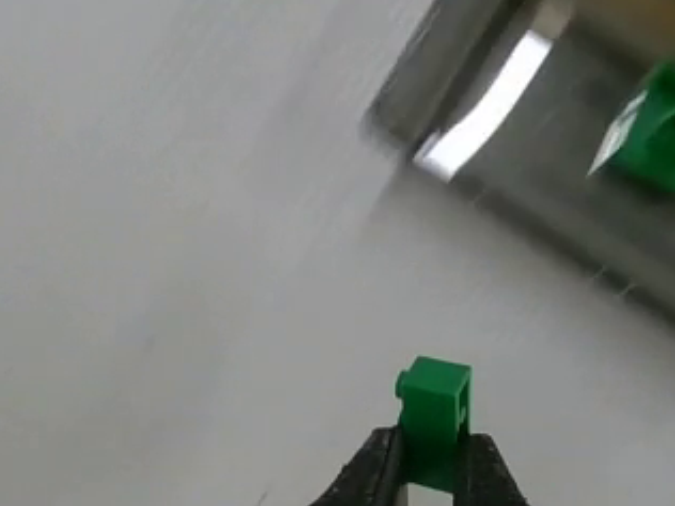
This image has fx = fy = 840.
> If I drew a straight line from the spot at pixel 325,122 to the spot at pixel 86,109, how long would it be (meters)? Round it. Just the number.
0.08
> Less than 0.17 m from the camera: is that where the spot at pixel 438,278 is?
Nope
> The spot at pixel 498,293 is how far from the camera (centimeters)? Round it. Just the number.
28
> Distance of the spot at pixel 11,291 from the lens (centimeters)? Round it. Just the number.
30
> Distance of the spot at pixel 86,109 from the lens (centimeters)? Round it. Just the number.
30
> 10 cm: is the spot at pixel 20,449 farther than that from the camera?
Yep
